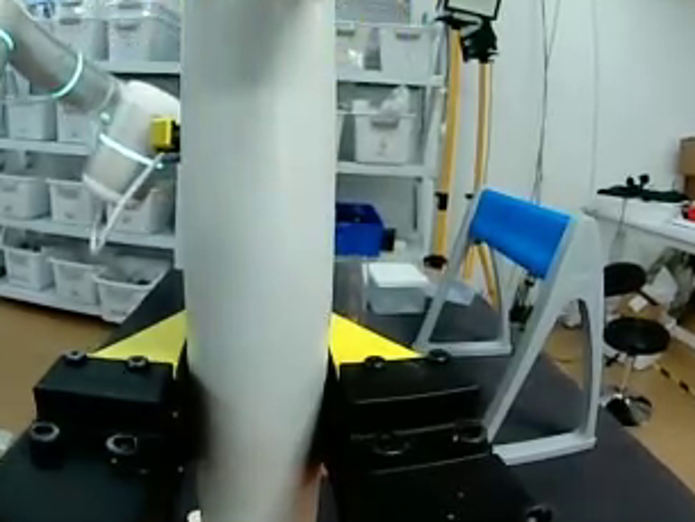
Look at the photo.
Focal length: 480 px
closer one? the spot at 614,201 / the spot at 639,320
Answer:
the spot at 639,320
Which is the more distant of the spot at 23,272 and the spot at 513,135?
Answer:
the spot at 513,135
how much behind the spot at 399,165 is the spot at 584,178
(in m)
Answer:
0.73 meters
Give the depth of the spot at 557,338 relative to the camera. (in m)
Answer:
2.70 meters
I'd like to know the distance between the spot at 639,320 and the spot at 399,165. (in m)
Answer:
1.35 meters
